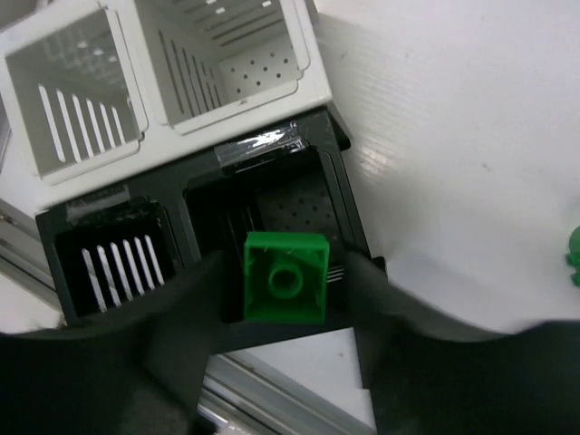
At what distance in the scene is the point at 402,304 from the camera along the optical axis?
0.090m

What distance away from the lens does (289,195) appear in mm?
285

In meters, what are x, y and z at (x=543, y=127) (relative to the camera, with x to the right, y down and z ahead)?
(0.182, -0.065, 0.261)

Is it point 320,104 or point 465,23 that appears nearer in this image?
point 320,104

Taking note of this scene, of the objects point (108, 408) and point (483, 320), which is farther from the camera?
point (483, 320)

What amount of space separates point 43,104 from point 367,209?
240 millimetres

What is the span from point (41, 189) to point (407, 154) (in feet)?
0.832

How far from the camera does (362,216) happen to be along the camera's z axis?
0.297m

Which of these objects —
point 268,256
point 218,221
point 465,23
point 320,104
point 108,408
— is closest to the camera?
point 108,408

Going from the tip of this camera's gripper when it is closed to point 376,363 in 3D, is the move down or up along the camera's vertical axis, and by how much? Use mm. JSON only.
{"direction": "down", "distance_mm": 19}

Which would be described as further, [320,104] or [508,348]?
[320,104]

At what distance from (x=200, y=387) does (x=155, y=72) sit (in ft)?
0.512

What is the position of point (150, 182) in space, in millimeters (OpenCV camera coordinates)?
(-80, -18, 192)

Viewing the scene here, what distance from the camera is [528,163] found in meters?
0.265

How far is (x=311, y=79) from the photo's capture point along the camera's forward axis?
0.550ft

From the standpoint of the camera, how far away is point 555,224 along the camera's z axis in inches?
10.41

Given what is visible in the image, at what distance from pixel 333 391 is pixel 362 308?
0.796ft

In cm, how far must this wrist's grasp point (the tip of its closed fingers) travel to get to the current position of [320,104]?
7.6

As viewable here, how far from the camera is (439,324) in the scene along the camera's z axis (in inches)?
2.97

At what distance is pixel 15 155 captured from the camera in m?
0.371

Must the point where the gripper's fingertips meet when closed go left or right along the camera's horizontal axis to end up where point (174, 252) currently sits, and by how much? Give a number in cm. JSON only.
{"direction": "left", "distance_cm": 6.1}

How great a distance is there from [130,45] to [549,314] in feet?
1.111

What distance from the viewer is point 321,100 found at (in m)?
0.168

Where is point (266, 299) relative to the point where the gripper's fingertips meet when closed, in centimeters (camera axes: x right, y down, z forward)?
(-0.7, 1.5, -0.6)

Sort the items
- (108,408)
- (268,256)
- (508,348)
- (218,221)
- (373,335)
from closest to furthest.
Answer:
(508,348) < (108,408) < (373,335) < (268,256) < (218,221)

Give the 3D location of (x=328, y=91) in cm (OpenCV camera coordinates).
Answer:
(1.4, -5.8, 16.6)

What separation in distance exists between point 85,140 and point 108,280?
0.326 feet
